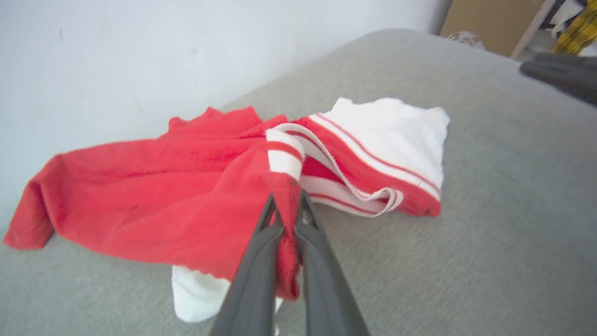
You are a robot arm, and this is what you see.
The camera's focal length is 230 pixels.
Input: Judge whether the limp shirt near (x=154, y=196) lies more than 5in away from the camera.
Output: Yes.
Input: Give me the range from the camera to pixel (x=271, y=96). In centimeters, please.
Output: 34.8cm.
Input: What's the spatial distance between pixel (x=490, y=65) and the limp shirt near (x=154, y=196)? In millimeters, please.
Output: 509mm.
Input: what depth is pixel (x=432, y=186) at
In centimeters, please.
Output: 20.1cm.
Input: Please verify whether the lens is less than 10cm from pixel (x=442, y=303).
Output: No.
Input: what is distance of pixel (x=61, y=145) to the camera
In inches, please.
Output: 13.6in.
